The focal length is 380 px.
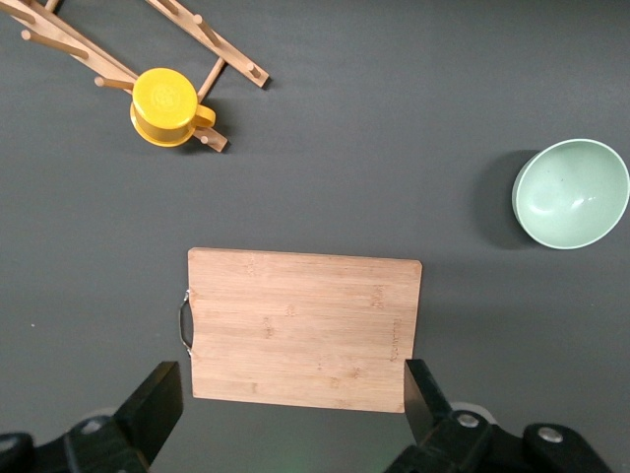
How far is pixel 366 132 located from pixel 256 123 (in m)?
0.148

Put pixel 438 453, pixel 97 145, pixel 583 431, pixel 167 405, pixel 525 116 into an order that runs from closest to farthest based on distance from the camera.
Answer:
pixel 438 453, pixel 167 405, pixel 525 116, pixel 97 145, pixel 583 431

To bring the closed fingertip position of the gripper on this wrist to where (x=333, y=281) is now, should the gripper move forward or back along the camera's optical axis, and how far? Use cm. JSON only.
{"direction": "forward", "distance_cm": 37.4}

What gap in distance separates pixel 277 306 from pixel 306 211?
5.67 inches

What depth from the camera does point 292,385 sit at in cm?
57.6

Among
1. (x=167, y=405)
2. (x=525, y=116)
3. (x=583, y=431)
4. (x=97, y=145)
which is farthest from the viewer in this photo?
(x=583, y=431)

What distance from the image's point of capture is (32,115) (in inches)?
20.63

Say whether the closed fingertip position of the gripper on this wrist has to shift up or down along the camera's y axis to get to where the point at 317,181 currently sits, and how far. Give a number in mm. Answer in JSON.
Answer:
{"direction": "up", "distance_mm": 143}

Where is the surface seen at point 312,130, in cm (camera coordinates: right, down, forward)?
(-0.7, -14.7, 51.0)

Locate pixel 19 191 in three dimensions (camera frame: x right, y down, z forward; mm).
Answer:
(-432, -71, 547)

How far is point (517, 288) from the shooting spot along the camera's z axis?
0.538 m

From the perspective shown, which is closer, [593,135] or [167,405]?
[167,405]

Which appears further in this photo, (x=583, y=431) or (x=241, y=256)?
(x=583, y=431)

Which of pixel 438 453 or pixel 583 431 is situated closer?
pixel 438 453

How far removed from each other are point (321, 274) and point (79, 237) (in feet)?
1.183

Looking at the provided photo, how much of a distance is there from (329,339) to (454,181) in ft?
0.927

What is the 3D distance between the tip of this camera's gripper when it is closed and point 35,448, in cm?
9.0

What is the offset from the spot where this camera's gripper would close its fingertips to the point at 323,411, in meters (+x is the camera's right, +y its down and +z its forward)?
(0.019, 0.204, 0.428)

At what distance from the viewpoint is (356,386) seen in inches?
22.45

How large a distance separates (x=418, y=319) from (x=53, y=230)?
1.810 feet

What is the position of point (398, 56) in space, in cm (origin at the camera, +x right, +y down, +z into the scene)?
(10.3, -23.5, 48.6)

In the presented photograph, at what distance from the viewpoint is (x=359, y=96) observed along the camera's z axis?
0.498 metres

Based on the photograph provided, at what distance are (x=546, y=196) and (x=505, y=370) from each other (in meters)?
0.259

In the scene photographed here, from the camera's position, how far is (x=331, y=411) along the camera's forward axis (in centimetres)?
59.2

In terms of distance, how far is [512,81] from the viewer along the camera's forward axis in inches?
19.07

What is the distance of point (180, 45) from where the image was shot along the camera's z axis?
1.625 feet

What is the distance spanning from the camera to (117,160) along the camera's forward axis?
53.1 centimetres
